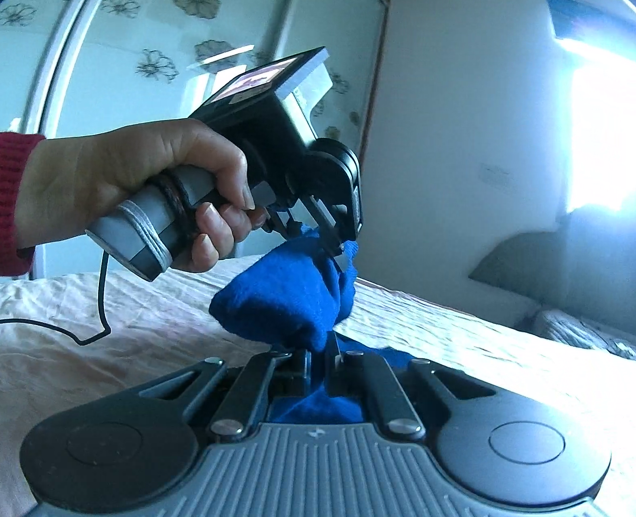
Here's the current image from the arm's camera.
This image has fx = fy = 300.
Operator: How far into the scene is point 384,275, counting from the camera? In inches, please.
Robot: It's 63.0 inches away.
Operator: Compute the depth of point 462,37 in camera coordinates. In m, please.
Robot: 1.243 metres or so.
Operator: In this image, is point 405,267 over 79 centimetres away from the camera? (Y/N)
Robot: Y.
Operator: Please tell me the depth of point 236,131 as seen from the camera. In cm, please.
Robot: I'd estimate 16.5 centimetres.
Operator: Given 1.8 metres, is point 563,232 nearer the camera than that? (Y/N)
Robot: Y.
